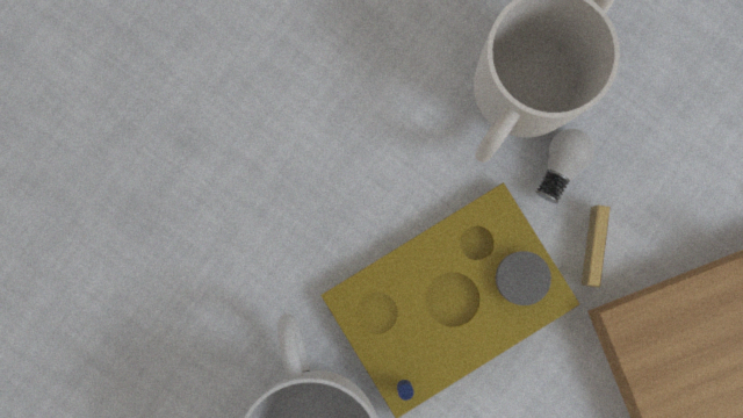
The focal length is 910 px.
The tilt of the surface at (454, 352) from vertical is 90°.
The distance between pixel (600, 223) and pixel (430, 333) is 132 mm.
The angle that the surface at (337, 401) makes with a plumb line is 90°.
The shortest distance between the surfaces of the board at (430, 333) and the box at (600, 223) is 9 mm.
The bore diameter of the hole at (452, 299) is 35 mm.
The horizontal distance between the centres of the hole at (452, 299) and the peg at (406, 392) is 65 mm.
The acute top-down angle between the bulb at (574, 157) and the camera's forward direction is 28°.
